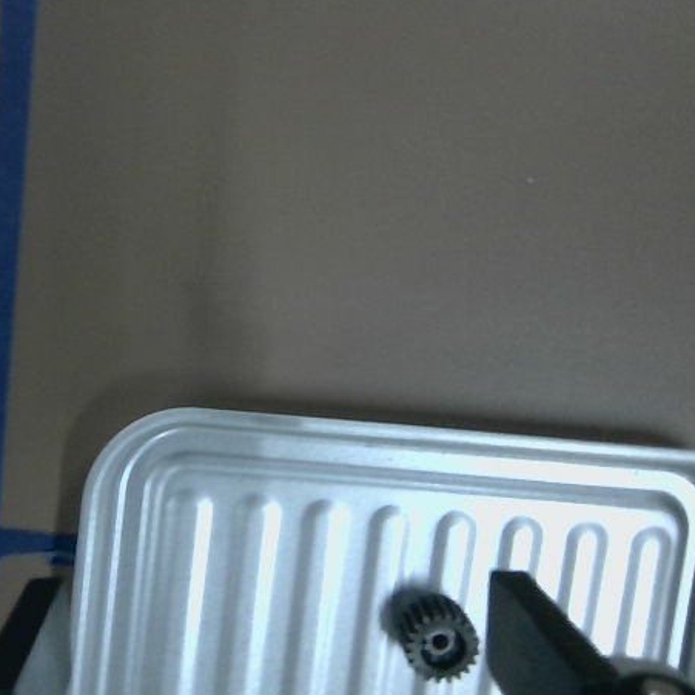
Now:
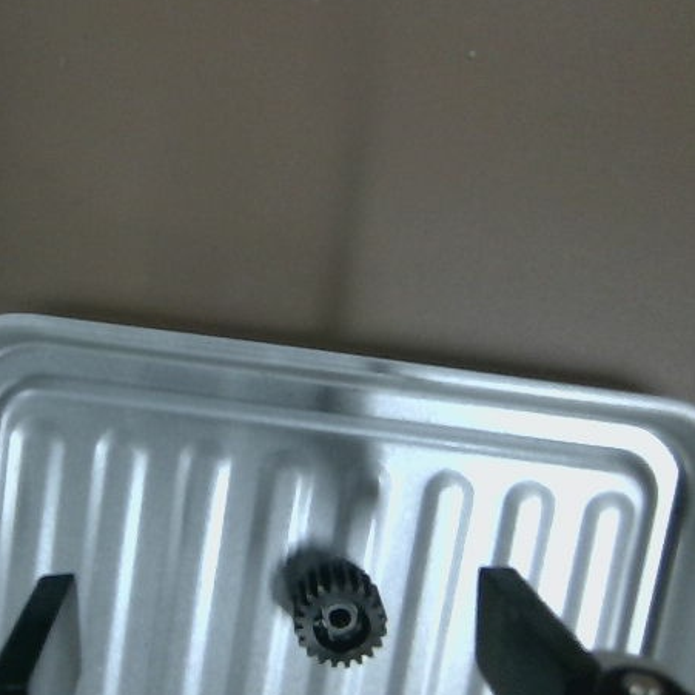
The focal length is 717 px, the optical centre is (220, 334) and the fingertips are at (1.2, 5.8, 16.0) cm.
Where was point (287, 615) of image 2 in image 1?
[394, 642]
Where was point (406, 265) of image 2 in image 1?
[481, 350]
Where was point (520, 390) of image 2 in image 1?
[577, 449]
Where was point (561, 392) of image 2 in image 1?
[605, 448]
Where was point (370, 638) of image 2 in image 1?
[466, 657]
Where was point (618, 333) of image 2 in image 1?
[651, 397]
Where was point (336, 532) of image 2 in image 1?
[432, 571]
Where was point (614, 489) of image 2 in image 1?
[655, 524]
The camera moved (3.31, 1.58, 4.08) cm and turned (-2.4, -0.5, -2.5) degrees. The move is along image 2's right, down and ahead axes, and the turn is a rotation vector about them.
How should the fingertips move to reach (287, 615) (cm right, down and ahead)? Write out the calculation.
Match in image 1: (394, 642)
Lens distortion: small
With the camera's turn undone = (394, 642) rotated by (2.4, 0.5, 2.5) degrees = (385, 615)
Parallax in x = 385 - 287 = 98 px
Pixels from centre = 385 - 220 = 165 px
Depth = (focal length * move right - pixels from centre * move ahead) / parallax = (717 * 3.31 - 165 * 4.08) / 98 = (2373.27 - 673.2) / 98 = 1700.07 / 98 = 17.3 cm
Right of the camera = (x - centre x) * depth / focal length = (287 - 220) * 17.3 / 717 = 1.6 cm
Down from the camera = (y - centre y) * depth / focal length = (615 - 334) * 17.3 / 717 = 6.8 cm
Offset = (right, down, depth) - fingertips = (1.6, 6.8, 17.3) - (1.2, 5.8, 16.0) = (0.4, 1.0, 1.3) cm
If I closed now, would that point be between the fingertips? maybe
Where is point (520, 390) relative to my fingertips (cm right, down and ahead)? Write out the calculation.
Match in image 1: (577, 449)
Lens distortion: small
With the camera's turn undone = (577, 449) rotated by (2.4, 0.5, 2.5) degrees = (578, 434)
Parallax in x = 578 - 520 = 58 px
Pixels from centre = 578 - 220 = 358 px
Depth = (focal length * move right - pixels from centre * move ahead) / parallax = (717 * 3.31 - 358 * 4.08) / 58 = (2373.27 - 1460.64) / 58 = 912.63 / 58 = 15.7 cm
Right of the camera = (x - centre x) * depth / focal length = (520 - 220) * 15.7 / 717 = 6.6 cm
Down from the camera = (y - centre y) * depth / focal length = (390 - 334) * 15.7 / 717 = 1.2 cm
Offset = (right, down, depth) - fingertips = (6.6, 1.2, 15.7) - (1.2, 5.8, 16.0) = (5.4, -4.6, -0.3) cm
If I closed now, would that point be between the fingertips? no
